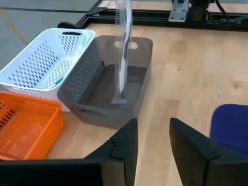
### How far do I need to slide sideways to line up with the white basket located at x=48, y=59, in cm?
Left by 24.1 centimeters

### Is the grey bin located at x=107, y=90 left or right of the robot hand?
Left

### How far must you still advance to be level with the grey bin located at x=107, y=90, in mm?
269 millimeters

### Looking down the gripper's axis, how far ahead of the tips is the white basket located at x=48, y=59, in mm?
339 millimeters

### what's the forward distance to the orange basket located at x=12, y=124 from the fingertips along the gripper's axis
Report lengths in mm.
206 millimeters

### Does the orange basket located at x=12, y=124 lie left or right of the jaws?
Left

